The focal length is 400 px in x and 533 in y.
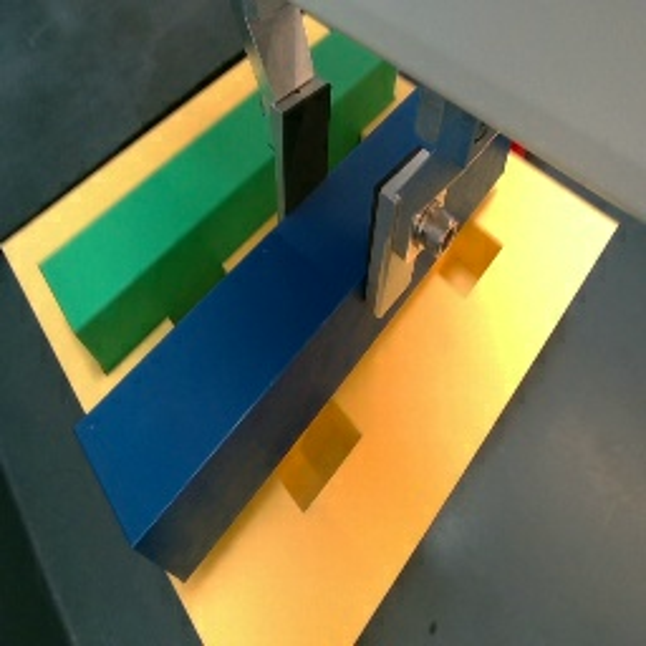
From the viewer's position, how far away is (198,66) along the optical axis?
337mm

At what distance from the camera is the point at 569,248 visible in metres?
0.190

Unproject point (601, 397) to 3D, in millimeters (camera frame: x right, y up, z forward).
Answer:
(157, -30, 215)

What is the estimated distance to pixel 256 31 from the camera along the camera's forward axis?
11.0 cm

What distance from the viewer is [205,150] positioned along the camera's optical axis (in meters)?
0.193

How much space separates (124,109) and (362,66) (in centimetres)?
20.5

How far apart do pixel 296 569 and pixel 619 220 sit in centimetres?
27.0

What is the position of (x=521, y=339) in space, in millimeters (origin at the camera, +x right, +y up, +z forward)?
(90, -4, 172)

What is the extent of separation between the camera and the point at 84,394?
176mm

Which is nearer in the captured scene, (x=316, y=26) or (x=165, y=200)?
(x=165, y=200)

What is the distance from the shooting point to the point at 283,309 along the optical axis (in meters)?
0.124

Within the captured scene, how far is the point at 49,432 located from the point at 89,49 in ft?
0.715

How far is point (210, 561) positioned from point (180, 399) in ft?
0.193

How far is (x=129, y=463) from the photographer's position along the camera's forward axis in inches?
4.10

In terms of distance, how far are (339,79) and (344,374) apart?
0.419 ft

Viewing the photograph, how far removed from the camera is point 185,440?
106mm

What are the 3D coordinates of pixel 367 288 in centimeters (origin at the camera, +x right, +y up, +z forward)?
(1.7, 0.9, 12.9)

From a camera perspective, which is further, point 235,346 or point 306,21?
point 306,21

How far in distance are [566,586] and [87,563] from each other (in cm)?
23.1

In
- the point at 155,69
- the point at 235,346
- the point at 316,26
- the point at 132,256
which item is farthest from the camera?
the point at 155,69

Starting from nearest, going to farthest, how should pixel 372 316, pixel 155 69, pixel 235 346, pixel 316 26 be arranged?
1. pixel 235 346
2. pixel 372 316
3. pixel 316 26
4. pixel 155 69

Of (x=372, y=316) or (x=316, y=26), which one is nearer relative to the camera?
(x=372, y=316)

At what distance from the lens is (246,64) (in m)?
0.267
